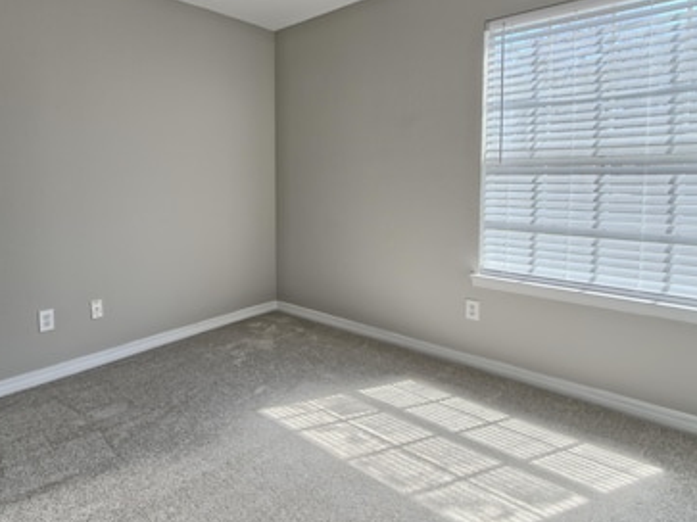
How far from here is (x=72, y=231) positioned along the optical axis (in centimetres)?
245

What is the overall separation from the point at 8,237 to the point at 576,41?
10.7 feet

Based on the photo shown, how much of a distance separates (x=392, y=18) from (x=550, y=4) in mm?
950

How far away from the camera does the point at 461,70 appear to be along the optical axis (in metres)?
2.79

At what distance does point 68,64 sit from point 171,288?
5.38 ft

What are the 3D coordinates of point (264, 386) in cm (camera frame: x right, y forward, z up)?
(-53, 264, -71)

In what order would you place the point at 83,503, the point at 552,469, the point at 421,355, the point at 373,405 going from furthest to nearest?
1. the point at 421,355
2. the point at 373,405
3. the point at 552,469
4. the point at 83,503

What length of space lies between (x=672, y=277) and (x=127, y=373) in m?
2.94

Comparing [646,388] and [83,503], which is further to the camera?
[646,388]

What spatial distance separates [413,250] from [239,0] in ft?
7.01

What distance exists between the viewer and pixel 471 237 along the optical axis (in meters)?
2.94

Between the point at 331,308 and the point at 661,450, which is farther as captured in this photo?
the point at 331,308

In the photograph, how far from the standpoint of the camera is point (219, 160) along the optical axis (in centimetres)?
330

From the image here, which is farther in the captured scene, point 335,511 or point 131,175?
point 131,175

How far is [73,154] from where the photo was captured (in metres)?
2.38

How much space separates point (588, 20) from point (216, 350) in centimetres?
292

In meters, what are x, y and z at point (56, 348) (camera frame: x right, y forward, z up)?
(-1.77, 2.47, -0.52)

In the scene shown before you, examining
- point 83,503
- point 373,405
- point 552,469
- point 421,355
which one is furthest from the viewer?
point 421,355

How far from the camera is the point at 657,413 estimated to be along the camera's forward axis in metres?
2.56

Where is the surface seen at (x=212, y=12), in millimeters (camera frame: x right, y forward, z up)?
(-1041, 3018, 1882)

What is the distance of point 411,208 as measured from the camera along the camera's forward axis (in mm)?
3131

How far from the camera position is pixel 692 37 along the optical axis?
2.22m

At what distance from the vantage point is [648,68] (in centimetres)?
234
